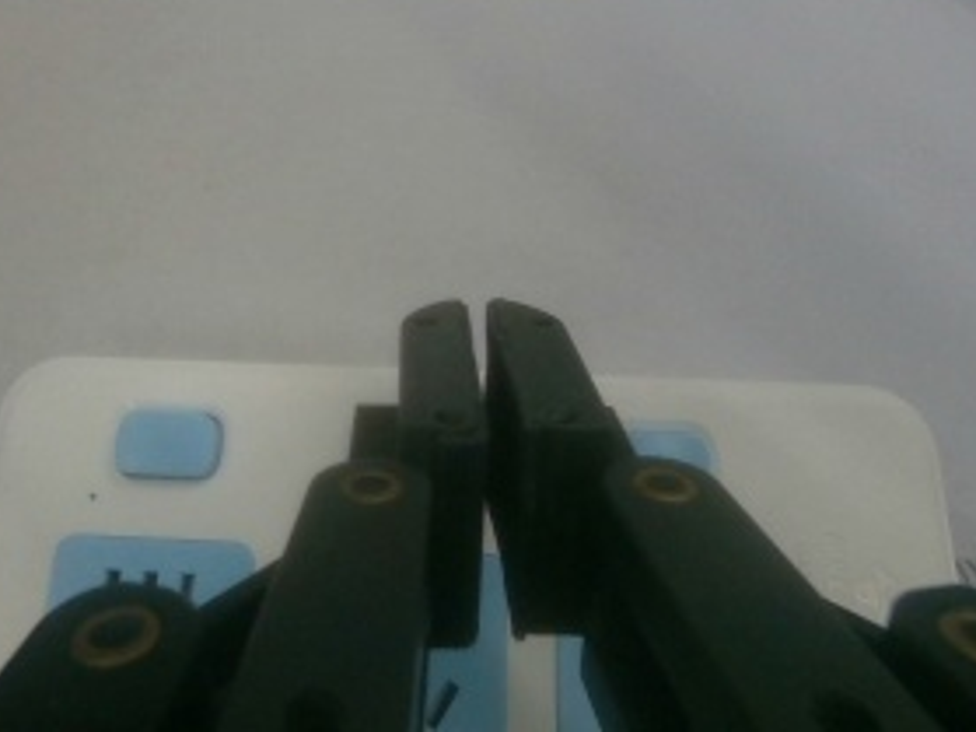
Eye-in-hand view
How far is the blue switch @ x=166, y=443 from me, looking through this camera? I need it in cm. 13.2 cm.
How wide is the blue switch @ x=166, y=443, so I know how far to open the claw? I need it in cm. 1.2 cm.
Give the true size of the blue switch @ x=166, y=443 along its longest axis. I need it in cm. 1.8 cm.
